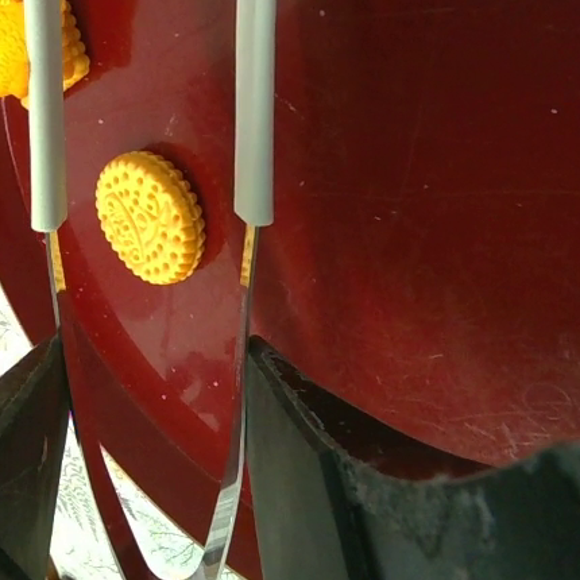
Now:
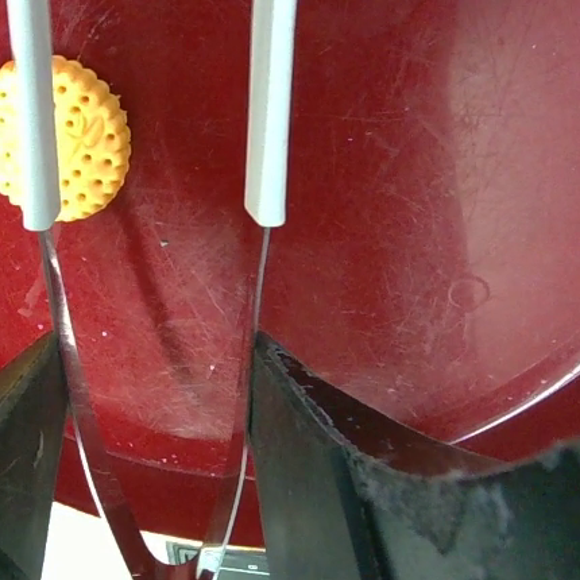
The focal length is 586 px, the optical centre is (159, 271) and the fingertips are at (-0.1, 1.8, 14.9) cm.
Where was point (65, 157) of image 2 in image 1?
[150, 234]
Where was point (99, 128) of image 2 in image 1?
[167, 210]
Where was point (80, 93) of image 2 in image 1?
[152, 182]
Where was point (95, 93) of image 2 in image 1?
[162, 182]
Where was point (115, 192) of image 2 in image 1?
[191, 264]
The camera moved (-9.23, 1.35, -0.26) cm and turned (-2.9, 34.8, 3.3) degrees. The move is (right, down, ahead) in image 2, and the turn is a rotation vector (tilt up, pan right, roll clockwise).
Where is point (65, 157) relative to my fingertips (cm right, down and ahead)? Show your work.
In image 1: (150, 234)
Lens distortion: small
Corrected for the turn = (150, 234) rotated by (2.9, -34.8, -3.3) degrees = (-267, 204)
Parallax in x = -267 - 65 = -332 px
Pixels from centre = -267 - 159 = -426 px
Depth = (focal length * move right - pixels from centre * move ahead) / parallax = (586 * (-9.23) - (-426) * (-0.26)) / (-332) = (-5408.78 - 110.76) / (-332) = -5519.54 / (-332) = 16.6 cm
Right of the camera = (x - centre x) * depth / focal length = (65 - 159) * 16.6 / 586 = -2.7 cm
Down from the camera = (y - centre y) * depth / focal length = (157 - 271) * 16.6 / 586 = -3.2 cm
From the fingertips = (right, down, depth) - fingertips = (-2.7, -3.2, 16.6) - (-0.1, 1.8, 14.9) = (-2.6, -5.0, 1.7) cm
Between the fingers? no
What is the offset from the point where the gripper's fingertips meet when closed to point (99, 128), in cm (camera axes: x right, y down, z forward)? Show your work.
In image 1: (167, 210)
Lens distortion: small
Corrected for the turn = (167, 210) rotated by (2.9, -34.8, -3.3) degrees = (-244, 174)
Parallax in x = -244 - 99 = -343 px
Pixels from centre = -244 - 159 = -403 px
Depth = (focal length * move right - pixels from centre * move ahead) / parallax = (586 * (-9.23) - (-403) * (-0.26)) / (-343) = (-5408.78 - 104.78) / (-343) = -5513.56 / (-343) = 16.1 cm
Right of the camera = (x - centre x) * depth / focal length = (99 - 159) * 16.1 / 586 = -1.6 cm
Down from the camera = (y - centre y) * depth / focal length = (128 - 271) * 16.1 / 586 = -3.9 cm
From the fingertips = (right, down, depth) - fingertips = (-1.6, -3.9, 16.1) - (-0.1, 1.8, 14.9) = (-1.5, -5.7, 1.2) cm
Between the fingers? no
